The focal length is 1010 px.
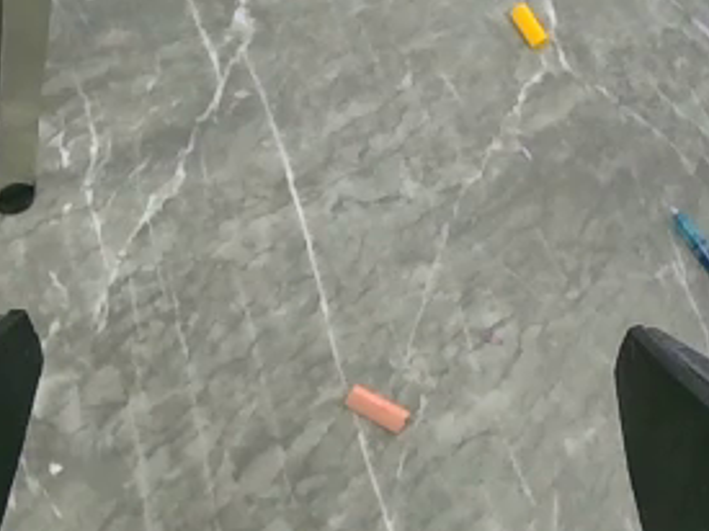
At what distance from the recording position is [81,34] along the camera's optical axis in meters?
0.54

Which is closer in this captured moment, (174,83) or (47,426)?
(47,426)

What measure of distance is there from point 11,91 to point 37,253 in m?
0.09

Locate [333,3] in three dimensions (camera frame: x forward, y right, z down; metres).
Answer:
(0.618, -0.013, -0.162)

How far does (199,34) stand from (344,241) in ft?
0.49

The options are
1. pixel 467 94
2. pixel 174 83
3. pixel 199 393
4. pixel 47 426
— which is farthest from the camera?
pixel 467 94

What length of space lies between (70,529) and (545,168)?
1.121 feet

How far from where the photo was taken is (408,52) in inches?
24.30

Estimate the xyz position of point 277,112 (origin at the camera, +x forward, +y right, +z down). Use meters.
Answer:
(0.561, -0.043, -0.086)

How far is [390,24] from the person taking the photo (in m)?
0.62

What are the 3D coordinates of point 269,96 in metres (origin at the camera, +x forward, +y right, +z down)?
(0.566, -0.048, -0.095)

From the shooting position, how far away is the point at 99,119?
20.51 inches

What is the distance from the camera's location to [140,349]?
0.47 metres

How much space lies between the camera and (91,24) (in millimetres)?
549

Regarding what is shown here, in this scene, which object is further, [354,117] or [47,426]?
[354,117]

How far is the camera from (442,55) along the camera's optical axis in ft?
2.05

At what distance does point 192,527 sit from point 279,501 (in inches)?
1.61

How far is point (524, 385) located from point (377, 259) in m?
0.10

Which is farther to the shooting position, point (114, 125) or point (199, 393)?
point (114, 125)

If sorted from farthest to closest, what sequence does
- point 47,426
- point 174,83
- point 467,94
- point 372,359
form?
point 467,94, point 174,83, point 372,359, point 47,426

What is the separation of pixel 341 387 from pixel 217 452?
70 mm

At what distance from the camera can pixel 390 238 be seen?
0.55 m

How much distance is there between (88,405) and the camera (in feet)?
1.47
